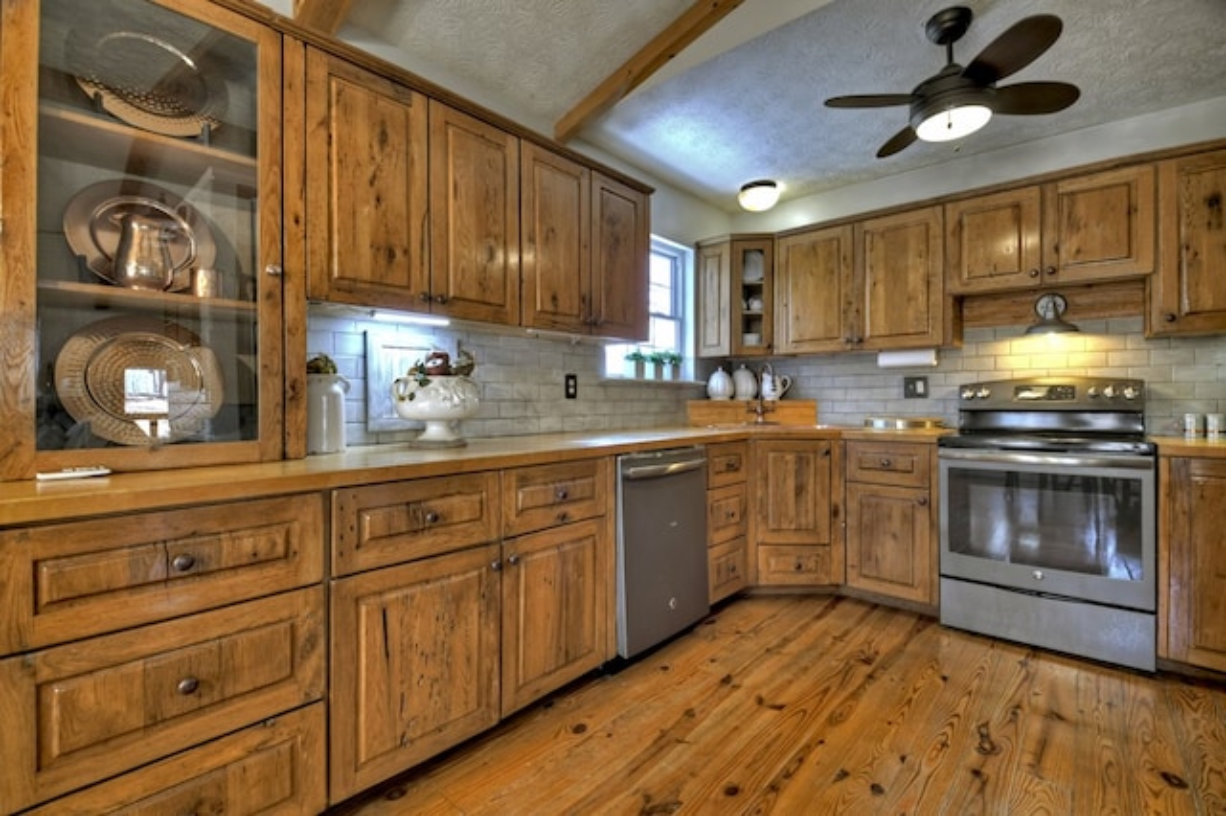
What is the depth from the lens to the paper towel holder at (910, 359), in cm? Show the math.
Opposite edges: (876, 359), (937, 357)
Real size across the line of sight ≈ 37.1 cm
Size in the image = √((937 − 876)² + (359 − 357)²) = 61 px
Focal length ≈ 540 px
Depth = focal length × real size / size in the image = 540 × 37.1 / 61 = 328.4 cm
